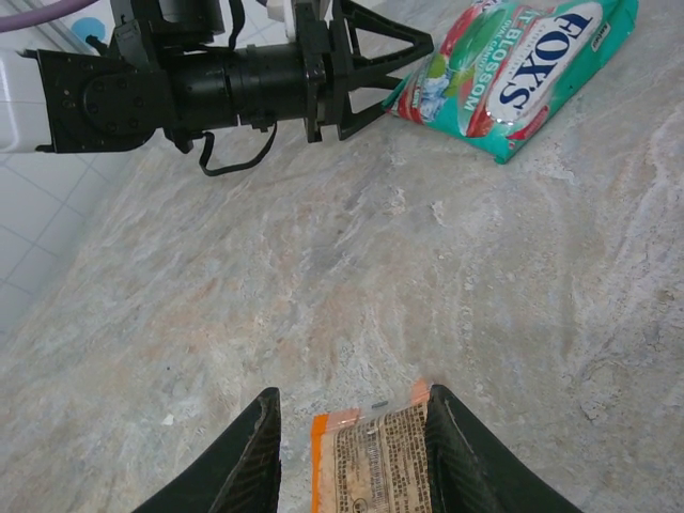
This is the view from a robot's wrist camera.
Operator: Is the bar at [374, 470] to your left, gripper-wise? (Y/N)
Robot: N.
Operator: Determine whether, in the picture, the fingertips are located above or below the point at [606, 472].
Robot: In the picture, the fingertips are above the point at [606, 472].
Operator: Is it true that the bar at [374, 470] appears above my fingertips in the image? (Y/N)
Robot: N.
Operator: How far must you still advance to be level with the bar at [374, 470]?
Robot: 0.062 m along the approach axis.
